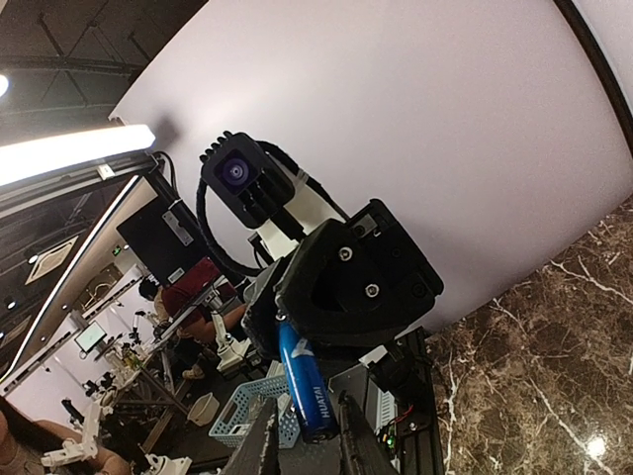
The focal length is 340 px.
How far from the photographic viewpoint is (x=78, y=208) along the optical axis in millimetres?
4597

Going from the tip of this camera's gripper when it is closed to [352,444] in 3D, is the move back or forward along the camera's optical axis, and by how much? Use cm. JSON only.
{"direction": "back", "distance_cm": 2.4}

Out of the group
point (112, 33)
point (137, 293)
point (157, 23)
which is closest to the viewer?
point (112, 33)

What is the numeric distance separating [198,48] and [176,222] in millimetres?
466

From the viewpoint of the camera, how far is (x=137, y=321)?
3.422 metres

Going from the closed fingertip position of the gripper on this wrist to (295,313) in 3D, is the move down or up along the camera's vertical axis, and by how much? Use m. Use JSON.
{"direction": "up", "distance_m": 0.028}

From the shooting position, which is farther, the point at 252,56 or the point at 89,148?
the point at 252,56

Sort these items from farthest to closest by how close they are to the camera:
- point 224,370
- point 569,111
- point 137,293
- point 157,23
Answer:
point 137,293 → point 157,23 → point 224,370 → point 569,111

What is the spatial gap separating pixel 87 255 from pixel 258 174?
539.4 cm

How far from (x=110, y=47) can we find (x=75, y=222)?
11.476 feet

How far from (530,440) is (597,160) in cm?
64.0

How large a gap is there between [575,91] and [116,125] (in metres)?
1.007

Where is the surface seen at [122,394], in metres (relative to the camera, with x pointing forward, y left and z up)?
(2.572, 1.703, -1.433)

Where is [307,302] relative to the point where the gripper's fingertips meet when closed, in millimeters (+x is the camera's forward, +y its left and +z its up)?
(23, 0, 30)

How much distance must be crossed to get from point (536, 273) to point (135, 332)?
3751mm

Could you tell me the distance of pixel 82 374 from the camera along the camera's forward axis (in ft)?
8.764

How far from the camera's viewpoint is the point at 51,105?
2.074 m

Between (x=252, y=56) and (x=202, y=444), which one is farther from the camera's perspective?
(x=202, y=444)

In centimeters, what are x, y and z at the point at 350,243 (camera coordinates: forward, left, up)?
(16.5, -2.1, -0.3)

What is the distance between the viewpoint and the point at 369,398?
69.8cm

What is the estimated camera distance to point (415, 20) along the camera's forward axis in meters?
0.565

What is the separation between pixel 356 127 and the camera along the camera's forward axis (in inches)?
26.10

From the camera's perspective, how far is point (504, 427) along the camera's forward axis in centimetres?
40.9

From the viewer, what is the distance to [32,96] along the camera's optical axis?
1.827 metres

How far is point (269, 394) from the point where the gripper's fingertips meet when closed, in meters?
0.951

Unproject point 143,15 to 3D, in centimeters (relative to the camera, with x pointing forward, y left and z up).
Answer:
(229.4, 143.6, 195.8)

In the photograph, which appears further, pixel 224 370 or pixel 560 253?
pixel 224 370
